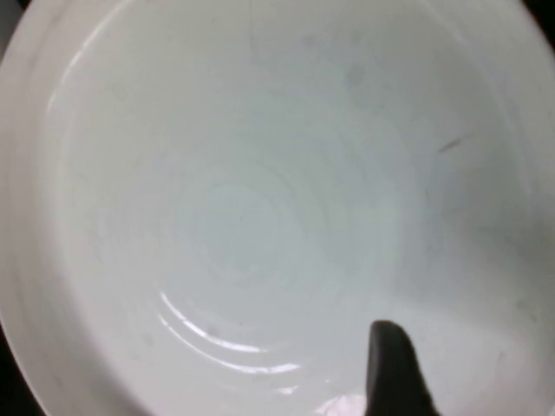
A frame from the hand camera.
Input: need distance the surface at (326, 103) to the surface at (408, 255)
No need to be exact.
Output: 2 inches
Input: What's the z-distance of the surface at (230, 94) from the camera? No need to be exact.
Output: 7 inches
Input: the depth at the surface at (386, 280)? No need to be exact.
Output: 6 inches
